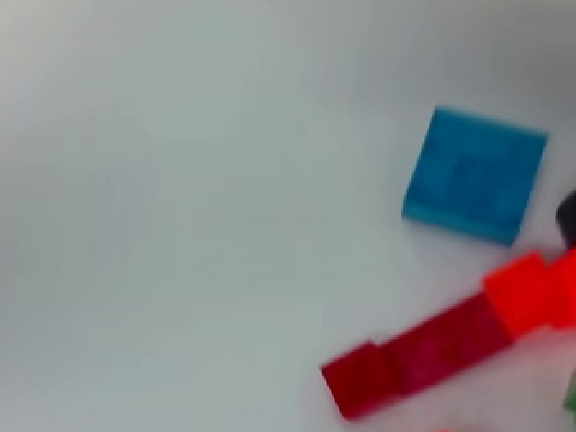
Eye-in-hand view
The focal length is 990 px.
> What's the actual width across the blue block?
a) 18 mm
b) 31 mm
b
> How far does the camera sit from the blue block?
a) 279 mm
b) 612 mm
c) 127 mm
a
